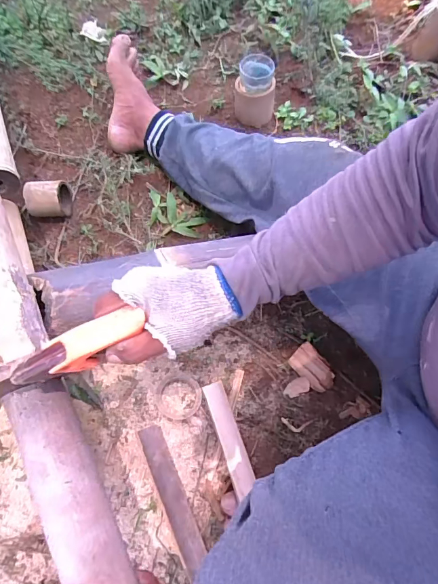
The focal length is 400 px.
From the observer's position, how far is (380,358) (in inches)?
17.80

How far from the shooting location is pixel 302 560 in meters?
0.180

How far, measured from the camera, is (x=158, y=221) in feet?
2.337

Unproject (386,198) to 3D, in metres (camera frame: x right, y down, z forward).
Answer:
(0.141, -0.079, 0.334)

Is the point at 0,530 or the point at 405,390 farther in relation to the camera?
the point at 0,530

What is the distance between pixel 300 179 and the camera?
0.533 meters

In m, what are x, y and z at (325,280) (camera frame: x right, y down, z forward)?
(0.099, -0.011, 0.365)

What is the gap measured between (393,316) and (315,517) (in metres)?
0.305

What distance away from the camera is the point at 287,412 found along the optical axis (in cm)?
59.9

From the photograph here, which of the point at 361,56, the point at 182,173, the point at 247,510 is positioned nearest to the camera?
the point at 247,510

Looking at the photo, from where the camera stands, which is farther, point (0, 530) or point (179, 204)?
point (179, 204)

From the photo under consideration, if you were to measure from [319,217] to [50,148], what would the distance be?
64.3 cm

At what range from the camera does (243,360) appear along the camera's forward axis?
62.8cm

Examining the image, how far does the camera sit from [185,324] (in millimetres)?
349

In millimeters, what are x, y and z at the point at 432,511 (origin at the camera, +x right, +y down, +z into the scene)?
(119, 122, 220)

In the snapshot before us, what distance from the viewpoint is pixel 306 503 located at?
0.211 metres

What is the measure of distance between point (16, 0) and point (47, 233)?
23.02 inches

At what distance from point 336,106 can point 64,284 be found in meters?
0.659

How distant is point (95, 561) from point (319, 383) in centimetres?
37.8

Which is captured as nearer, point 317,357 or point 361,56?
point 317,357

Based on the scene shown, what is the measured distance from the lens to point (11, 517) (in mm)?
536

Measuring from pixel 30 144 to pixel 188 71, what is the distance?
37.3cm

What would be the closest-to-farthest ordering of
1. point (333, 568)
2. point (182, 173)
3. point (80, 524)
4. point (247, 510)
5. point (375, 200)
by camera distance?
point (333, 568)
point (247, 510)
point (375, 200)
point (80, 524)
point (182, 173)
